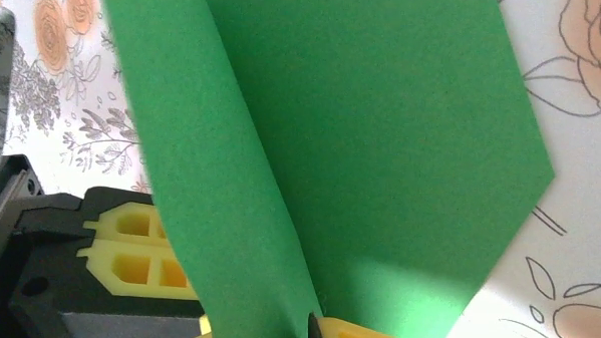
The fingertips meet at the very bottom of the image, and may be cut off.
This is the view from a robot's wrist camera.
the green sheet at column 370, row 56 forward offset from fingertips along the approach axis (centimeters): 3.7
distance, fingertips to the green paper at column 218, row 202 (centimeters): 4.2
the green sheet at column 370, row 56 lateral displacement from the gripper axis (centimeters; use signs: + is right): 2.2
